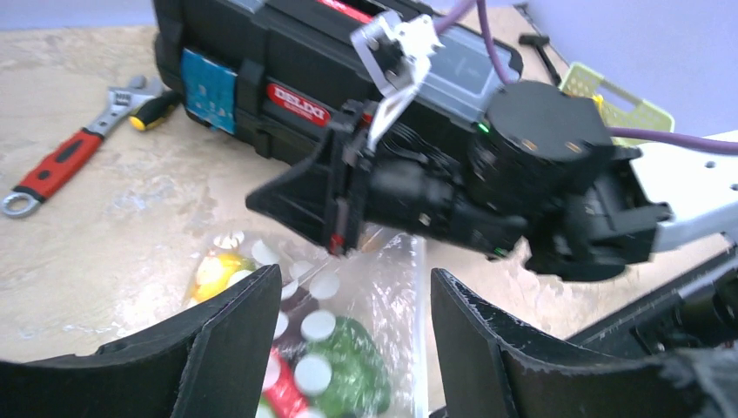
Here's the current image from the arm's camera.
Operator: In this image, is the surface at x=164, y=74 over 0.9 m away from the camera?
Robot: No
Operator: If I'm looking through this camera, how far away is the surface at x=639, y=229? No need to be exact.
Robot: 0.22 m
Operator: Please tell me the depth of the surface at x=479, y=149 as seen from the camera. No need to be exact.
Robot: 0.21 m
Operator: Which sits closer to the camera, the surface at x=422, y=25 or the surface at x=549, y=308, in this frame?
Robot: The surface at x=422, y=25
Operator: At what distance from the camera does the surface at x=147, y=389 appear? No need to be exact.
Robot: 0.06 m
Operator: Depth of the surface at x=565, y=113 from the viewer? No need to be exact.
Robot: 0.20 m
